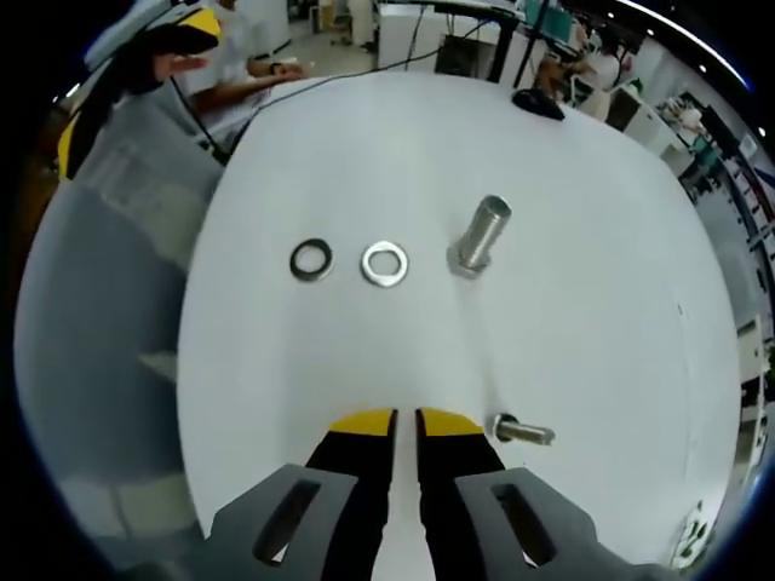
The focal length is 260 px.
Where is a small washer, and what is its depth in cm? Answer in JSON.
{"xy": [385, 281], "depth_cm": 18.0}
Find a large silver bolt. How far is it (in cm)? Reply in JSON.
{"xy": [466, 254], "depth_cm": 17.0}
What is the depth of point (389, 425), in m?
0.09
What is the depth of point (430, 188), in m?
0.22
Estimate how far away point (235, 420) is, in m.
0.14
